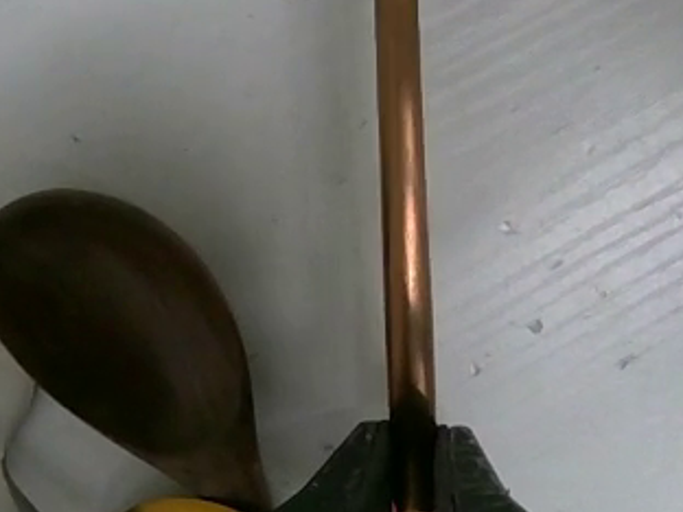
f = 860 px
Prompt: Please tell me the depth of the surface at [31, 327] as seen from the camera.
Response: 12.6 cm

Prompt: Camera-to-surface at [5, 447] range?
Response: 14.6 cm

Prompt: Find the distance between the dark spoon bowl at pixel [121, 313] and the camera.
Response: 12.8 cm

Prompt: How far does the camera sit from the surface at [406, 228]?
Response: 13.6 cm

